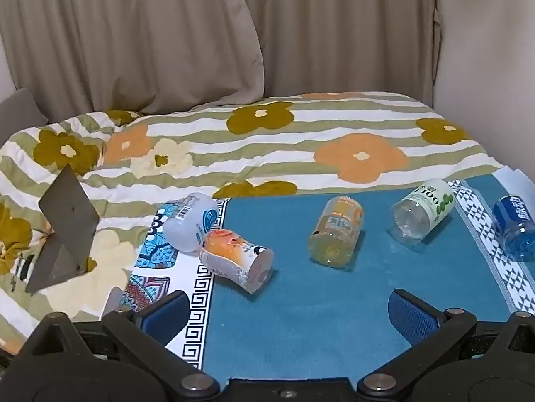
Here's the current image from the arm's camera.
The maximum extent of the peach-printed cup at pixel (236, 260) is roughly ninety-two millimetres.
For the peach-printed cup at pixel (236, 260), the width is fifty-one millimetres.
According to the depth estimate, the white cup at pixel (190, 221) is four hundred sixteen millimetres from the camera.
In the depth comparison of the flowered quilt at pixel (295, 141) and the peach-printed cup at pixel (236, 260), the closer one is the peach-printed cup.
